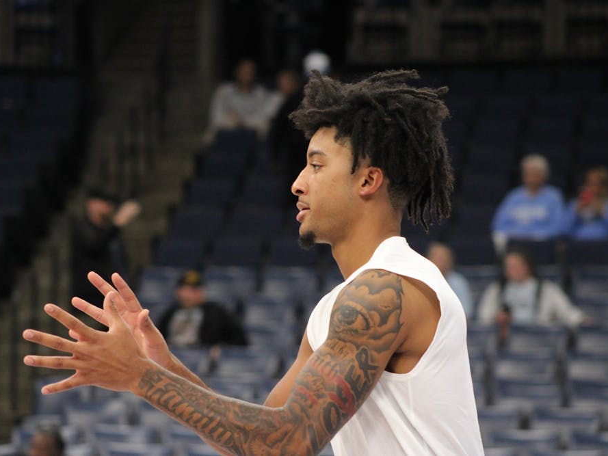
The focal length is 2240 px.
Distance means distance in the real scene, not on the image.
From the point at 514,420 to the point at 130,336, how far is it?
895 centimetres

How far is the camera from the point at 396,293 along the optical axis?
4587 mm

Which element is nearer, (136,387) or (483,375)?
(136,387)

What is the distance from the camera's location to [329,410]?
4.43m

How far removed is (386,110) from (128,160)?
2032 centimetres

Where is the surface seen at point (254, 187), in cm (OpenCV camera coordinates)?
(-46, -37, 2062)

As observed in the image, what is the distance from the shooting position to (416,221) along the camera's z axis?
5220 mm

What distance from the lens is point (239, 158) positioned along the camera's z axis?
21.8 m

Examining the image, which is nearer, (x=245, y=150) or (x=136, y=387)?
(x=136, y=387)

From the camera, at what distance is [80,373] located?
4.38 meters

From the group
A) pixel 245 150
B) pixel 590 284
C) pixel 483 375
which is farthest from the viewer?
pixel 245 150

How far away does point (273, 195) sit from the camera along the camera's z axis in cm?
2051

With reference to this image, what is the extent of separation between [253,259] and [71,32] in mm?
9289

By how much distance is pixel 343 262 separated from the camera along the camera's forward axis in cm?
502

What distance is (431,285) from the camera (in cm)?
465

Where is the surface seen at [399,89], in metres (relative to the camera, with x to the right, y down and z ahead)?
(0.21, -0.31, 4.99)

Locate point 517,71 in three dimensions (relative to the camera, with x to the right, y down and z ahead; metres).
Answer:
(2.35, -1.72, 24.61)

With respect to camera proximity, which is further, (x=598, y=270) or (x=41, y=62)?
(x=41, y=62)

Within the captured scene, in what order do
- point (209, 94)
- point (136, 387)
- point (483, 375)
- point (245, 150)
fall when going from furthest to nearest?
point (209, 94) → point (245, 150) → point (483, 375) → point (136, 387)

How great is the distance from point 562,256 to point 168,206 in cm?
533

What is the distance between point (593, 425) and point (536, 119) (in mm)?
8676

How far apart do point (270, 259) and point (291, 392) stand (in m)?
14.4

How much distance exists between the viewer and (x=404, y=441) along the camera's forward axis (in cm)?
462
